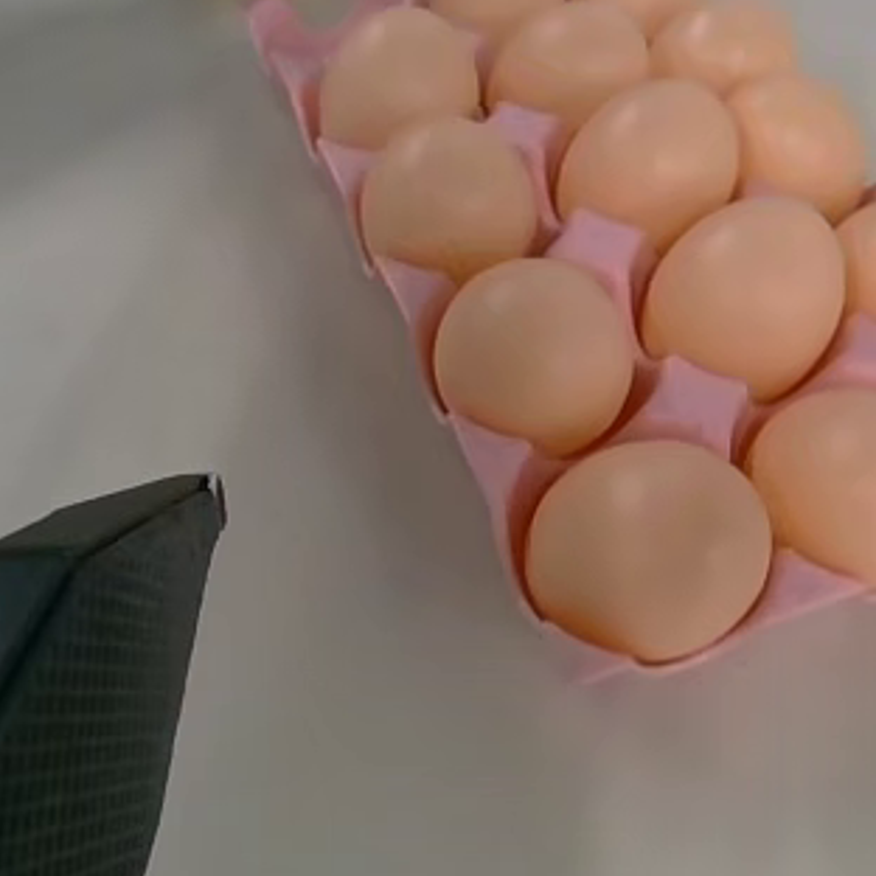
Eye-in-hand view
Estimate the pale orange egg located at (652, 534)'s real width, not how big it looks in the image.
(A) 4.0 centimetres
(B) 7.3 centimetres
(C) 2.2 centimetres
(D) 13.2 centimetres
A
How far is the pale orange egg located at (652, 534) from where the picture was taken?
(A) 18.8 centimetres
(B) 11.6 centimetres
A
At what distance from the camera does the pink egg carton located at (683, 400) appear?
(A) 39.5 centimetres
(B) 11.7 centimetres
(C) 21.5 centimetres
C
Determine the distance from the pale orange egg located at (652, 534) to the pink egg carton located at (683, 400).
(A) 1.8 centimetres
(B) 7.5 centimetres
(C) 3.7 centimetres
C
